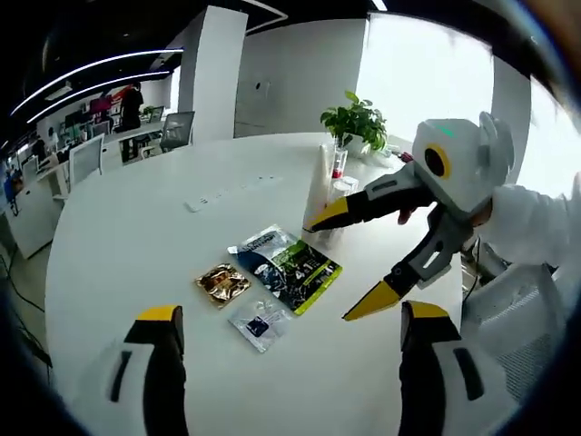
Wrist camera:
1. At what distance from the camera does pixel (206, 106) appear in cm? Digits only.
218.2
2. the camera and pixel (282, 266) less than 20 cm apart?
no
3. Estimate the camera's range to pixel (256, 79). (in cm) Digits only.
273.6
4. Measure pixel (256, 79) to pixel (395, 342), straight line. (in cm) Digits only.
376.9
